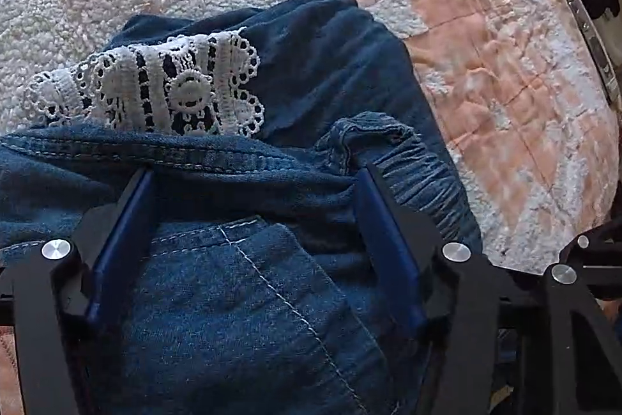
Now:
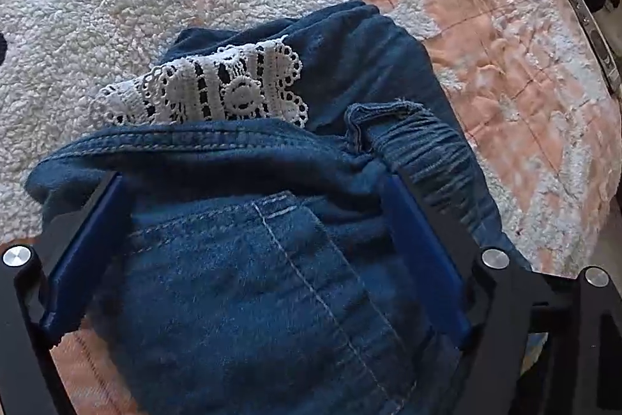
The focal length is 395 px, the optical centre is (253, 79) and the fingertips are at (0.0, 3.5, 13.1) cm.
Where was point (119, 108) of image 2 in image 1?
[51, 97]
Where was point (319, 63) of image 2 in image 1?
[281, 60]
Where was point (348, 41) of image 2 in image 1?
[317, 36]
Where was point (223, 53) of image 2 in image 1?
[171, 43]
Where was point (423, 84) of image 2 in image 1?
[400, 85]
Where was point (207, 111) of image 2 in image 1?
[148, 108]
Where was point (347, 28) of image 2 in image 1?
[316, 21]
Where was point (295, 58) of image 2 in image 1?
[252, 53]
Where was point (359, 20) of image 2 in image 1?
[332, 13]
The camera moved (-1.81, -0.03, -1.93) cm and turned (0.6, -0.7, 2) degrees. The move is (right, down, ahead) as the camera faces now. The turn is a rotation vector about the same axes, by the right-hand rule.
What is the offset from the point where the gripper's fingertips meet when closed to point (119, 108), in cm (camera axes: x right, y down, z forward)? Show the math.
Match in image 1: (51, 97)
Lens distortion: too large to triangulate
Estimated depth ~ 13.9 cm
Right of the camera ~ -5.0 cm
Down from the camera ~ 1.0 cm
Offset = (right, down, depth) - fingertips = (-5.0, 1.0, 13.9) - (0.0, 3.5, 13.1) = (-5.0, -2.5, 0.8) cm
If I closed now, would that point be between the fingertips? no
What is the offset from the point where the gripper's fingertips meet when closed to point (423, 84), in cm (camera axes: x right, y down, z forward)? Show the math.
Match in image 1: (400, 85)
Lens distortion: too large to triangulate
Estimated depth ~ 19.3 cm
Right of the camera ~ 8.9 cm
Down from the camera ~ 0.2 cm
Offset = (right, down, depth) - fingertips = (8.9, 0.2, 19.3) - (0.0, 3.5, 13.1) = (8.9, -3.3, 6.2) cm
If I closed now, would that point be between the fingertips? no
